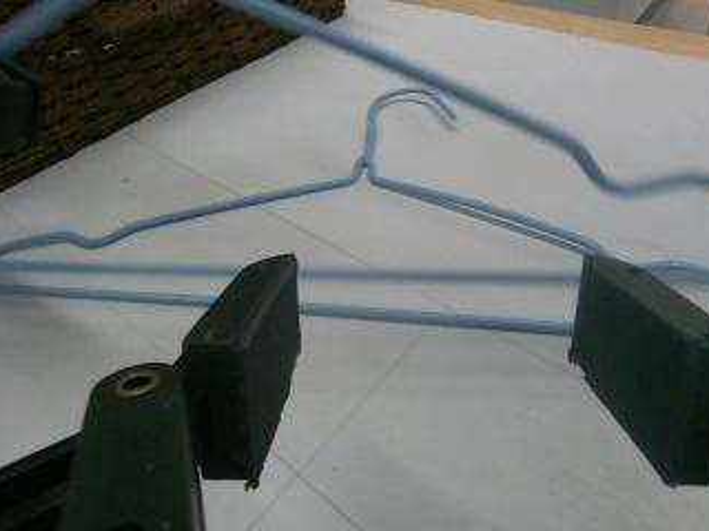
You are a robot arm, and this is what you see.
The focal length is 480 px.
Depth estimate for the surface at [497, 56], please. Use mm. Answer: 376
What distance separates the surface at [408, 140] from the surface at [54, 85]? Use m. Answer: 0.231
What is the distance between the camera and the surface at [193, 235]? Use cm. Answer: 27.2
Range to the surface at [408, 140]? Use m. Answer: 0.308
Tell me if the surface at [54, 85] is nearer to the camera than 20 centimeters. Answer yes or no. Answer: no
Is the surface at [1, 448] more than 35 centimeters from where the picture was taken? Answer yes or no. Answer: no
